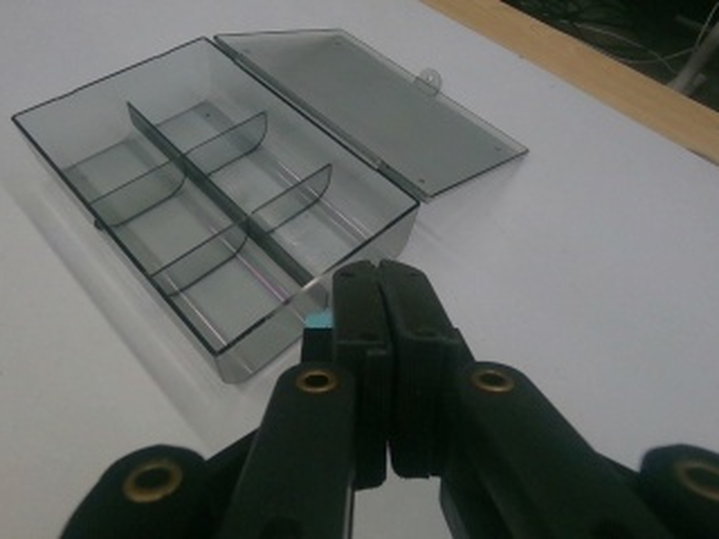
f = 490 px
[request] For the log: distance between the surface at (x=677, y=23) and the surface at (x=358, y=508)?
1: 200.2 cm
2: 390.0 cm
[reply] 1
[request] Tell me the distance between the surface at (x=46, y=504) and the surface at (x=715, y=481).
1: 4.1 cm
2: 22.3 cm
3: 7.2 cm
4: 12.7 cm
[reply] 2
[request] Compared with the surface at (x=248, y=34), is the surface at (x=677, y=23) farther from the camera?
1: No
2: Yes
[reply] 2
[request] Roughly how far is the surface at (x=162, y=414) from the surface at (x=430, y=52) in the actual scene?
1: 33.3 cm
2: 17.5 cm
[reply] 1
